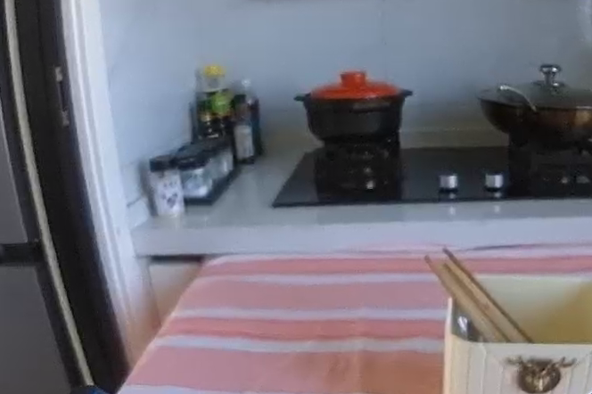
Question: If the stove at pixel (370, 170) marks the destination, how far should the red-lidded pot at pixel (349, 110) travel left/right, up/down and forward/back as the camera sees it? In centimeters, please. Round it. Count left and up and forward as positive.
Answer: [-4, -12, 5]

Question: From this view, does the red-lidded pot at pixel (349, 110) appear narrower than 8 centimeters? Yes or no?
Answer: No.

